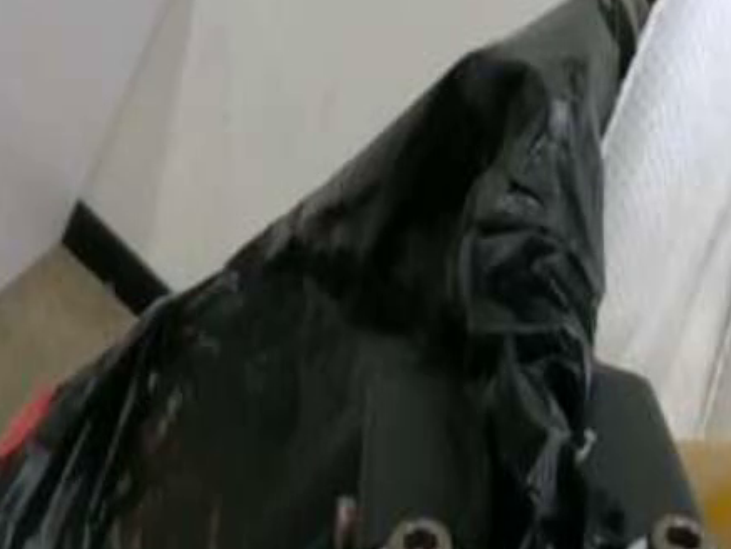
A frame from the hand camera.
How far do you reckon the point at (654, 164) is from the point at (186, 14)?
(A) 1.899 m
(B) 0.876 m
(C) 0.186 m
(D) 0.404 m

B

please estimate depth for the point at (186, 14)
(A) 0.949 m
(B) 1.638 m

A

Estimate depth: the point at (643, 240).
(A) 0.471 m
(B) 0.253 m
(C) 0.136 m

C

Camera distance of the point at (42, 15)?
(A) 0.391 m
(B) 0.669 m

B

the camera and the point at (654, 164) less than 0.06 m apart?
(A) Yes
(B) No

B

